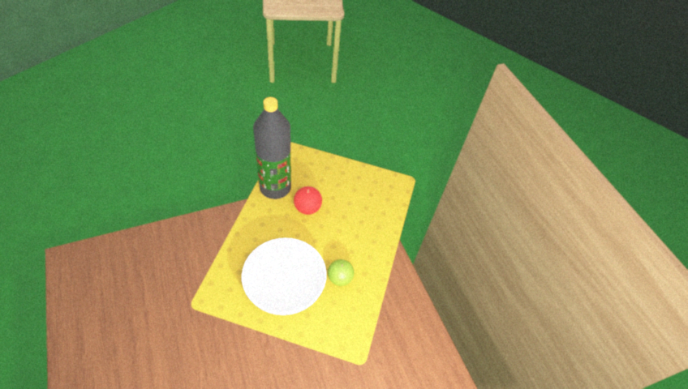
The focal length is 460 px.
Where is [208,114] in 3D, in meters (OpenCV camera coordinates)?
(-0.768, -0.454, 2.629)

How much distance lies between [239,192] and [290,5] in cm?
107.9

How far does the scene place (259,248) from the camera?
1098 millimetres

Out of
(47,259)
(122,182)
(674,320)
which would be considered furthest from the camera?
(122,182)

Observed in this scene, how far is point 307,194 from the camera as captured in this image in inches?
46.93

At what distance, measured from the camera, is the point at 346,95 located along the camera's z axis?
9.268ft

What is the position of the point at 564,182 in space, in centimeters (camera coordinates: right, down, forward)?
(52.3, -2.8, 109.7)

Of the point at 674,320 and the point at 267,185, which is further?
the point at 267,185

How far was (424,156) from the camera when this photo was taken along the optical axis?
257.2cm

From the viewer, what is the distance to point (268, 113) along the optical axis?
3.429 ft

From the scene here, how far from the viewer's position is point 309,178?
1.313m

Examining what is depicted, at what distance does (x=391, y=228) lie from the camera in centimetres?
123.5

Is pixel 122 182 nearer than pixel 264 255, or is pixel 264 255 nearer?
pixel 264 255

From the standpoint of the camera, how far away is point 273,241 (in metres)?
1.112

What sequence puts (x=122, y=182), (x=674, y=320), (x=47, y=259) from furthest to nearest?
(x=122, y=182) → (x=47, y=259) → (x=674, y=320)

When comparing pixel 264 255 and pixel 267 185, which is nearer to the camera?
pixel 264 255

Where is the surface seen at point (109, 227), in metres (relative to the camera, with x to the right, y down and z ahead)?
(-1.084, 0.152, 2.142)

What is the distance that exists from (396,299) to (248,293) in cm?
35.0

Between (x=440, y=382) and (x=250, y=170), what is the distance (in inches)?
65.26

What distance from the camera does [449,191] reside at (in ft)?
5.330

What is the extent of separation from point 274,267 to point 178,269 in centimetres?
23.1

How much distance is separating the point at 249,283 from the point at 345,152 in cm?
154.8

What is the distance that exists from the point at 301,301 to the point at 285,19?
1.869 m
